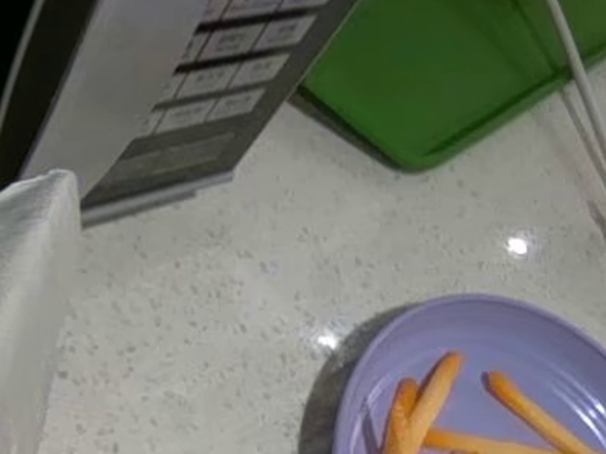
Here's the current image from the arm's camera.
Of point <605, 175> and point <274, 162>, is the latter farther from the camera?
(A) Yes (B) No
(B)
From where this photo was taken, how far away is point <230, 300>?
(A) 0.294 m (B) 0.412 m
(B)
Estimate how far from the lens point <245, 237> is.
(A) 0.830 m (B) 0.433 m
(B)
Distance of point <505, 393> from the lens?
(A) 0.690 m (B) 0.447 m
(B)
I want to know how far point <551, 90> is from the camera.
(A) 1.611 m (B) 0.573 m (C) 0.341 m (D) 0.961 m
(B)
